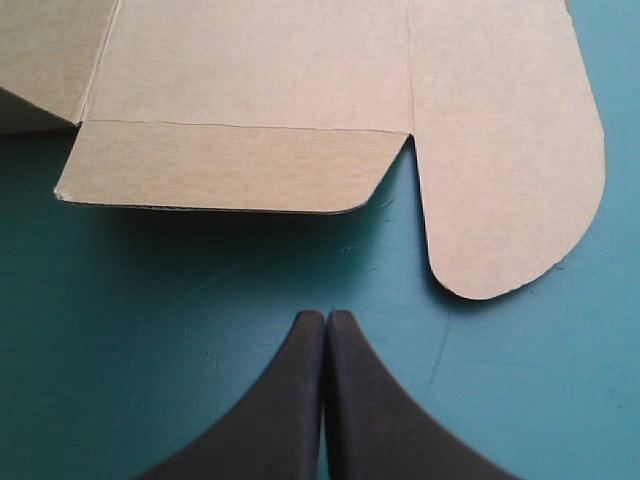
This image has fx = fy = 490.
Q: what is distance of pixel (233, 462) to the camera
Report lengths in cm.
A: 6.2cm.
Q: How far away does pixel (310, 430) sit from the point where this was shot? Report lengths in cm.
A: 7.2cm.
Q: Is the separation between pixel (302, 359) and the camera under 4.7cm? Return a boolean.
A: False
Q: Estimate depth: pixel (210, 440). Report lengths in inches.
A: 2.7in.
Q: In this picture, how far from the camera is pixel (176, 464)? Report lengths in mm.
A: 61mm.
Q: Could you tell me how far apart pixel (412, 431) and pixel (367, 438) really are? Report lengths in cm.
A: 0.7cm.
